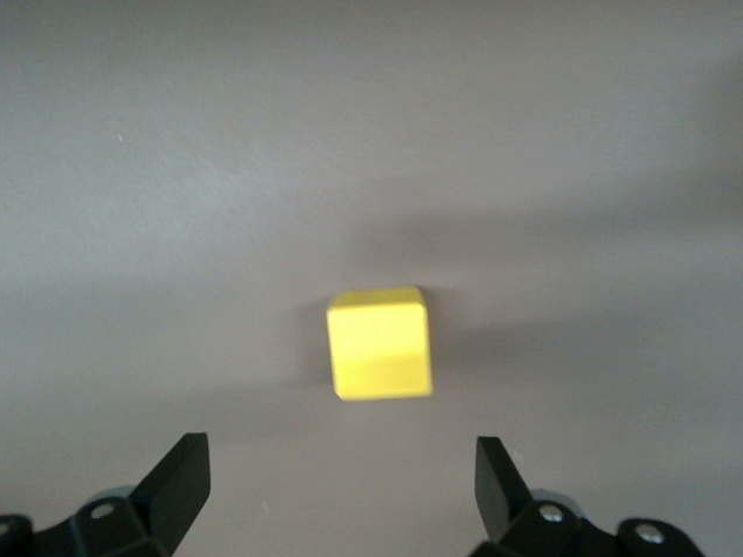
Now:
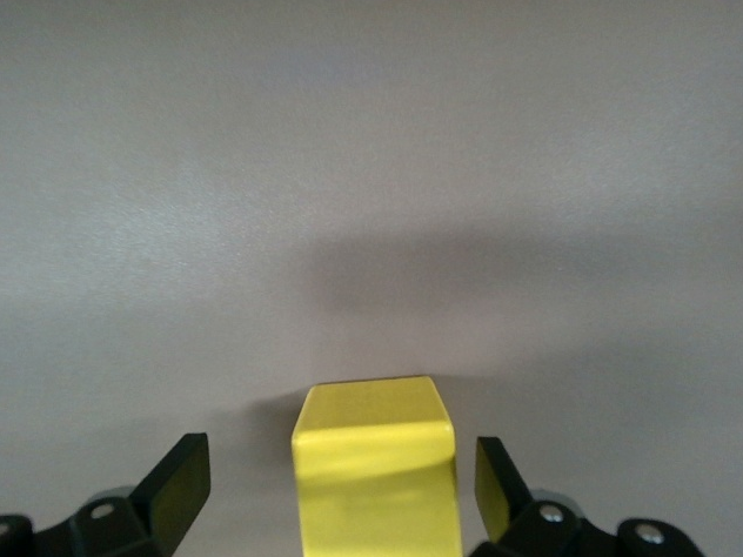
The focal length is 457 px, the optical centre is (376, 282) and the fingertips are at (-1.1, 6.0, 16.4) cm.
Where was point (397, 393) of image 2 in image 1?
[394, 292]
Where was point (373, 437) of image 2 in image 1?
[376, 310]
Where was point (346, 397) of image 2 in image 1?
[361, 293]
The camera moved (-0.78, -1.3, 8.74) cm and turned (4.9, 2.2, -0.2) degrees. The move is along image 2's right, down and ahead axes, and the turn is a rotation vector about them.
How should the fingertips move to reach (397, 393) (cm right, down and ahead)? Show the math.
Same point in image 1: (394, 292)
Lens distortion: small
With the camera's turn undone = (394, 292) rotated by (-4.9, -2.2, 0.2) degrees = (376, 331)
Parallax in y = 331 - 393 = -62 px
Pixels from centre = 331 - 282 = 49 px
Depth = (focal length * move down - pixels from centre * move ahead) / parallax = (457 * (-1.3) - 49 * 8.74) / (-62) = (-594.1 - 428.26) / (-62) = -1022.36 / (-62) = 16.5 cm
Right of the camera = (x - centre x) * depth / focal length = (397 - 376) * 16.5 / 457 = 0.8 cm
Down from the camera = (y - centre y) * depth / focal length = (393 - 282) * 16.5 / 457 = 4.0 cm
From the fingertips = (right, down, depth) - fingertips = (0.8, 4.0, 16.5) - (-1.1, 6.0, 16.4) = (1.9, -2.0, 0.1) cm
Between the fingers? no
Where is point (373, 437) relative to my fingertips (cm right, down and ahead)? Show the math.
Same point in image 1: (376, 310)
Lens distortion: small
With the camera's turn undone = (376, 310) rotated by (-4.9, -2.2, 0.2) degrees = (358, 350)
Parallax in y = 350 - 437 = -87 px
Pixels from centre = 350 - 282 = 68 px
Depth = (focal length * move down - pixels from centre * move ahead) / parallax = (457 * (-1.3) - 68 * 8.74) / (-87) = (-594.1 - 594.32) / (-87) = -1188.42 / (-87) = 13.7 cm
Right of the camera = (x - centre x) * depth / focal length = (373 - 376) * 13.7 / 457 = -0.1 cm
Down from the camera = (y - centre y) * depth / focal length = (437 - 282) * 13.7 / 457 = 4.6 cm
From the fingertips = (right, down, depth) - fingertips = (-0.1, 4.6, 13.7) - (-1.1, 6.0, 16.4) = (1.0, -1.4, -2.7) cm
Between the fingers? maybe
